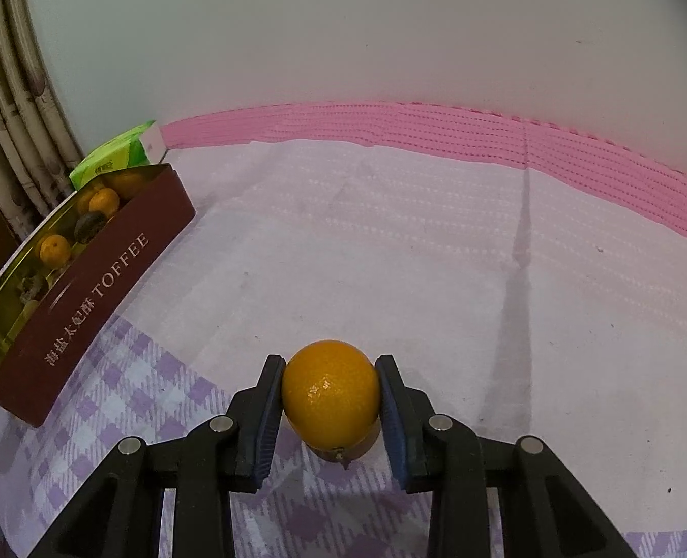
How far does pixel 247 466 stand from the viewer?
63 millimetres

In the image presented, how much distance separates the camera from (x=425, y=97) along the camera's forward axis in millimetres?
349

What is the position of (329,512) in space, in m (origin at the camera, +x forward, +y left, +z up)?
(0.093, 0.004, -0.087)

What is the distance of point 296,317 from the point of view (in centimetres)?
15.8

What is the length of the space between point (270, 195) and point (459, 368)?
19.2 cm

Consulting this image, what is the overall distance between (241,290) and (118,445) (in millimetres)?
124

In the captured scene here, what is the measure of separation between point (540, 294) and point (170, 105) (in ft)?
2.377

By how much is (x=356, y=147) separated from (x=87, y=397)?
0.299 meters

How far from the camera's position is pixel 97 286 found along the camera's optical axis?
0.166m

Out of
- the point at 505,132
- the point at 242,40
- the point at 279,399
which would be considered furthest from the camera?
the point at 242,40

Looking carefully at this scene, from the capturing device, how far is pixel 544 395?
0.108 meters

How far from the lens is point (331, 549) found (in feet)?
0.271

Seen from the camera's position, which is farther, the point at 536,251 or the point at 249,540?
the point at 536,251

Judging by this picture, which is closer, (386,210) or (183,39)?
(386,210)

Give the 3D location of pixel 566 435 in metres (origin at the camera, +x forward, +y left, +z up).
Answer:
(0.094, -0.094, -0.065)

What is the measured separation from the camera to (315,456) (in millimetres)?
109

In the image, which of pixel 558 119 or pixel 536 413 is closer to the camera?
pixel 536 413

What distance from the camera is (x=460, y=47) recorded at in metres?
0.279

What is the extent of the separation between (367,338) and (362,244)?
65 millimetres

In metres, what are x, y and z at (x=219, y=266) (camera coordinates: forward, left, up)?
(0.194, 0.081, 0.009)

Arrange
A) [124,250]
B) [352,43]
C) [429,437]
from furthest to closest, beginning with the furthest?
1. [352,43]
2. [124,250]
3. [429,437]

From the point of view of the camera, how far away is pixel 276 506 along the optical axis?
0.314ft

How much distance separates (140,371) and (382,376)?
13.5 centimetres
